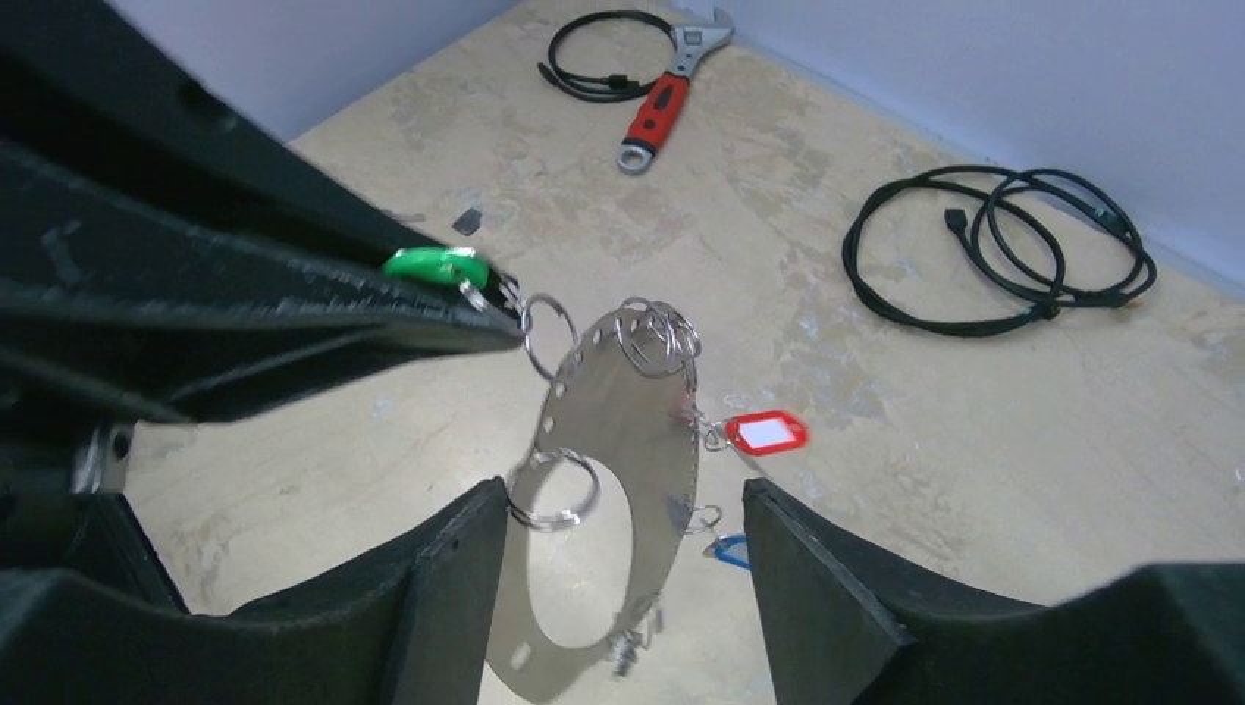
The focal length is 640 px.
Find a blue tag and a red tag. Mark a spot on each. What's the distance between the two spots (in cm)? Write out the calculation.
Blue tag: pixel (723, 551), depth: about 42.3 cm
Red tag: pixel (768, 432), depth: about 46.2 cm
Offset in the image plane: about 8.4 cm
Depth offset = 46.2 - 42.3 = 3.9 cm
Total distance = sqrt(offset in the image plane^2 + depth offset^2) = sqrt(8.4^2 + 3.9^2) = 9.3 cm
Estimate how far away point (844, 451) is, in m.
0.45
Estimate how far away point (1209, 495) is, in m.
0.42
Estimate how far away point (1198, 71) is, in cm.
45.3
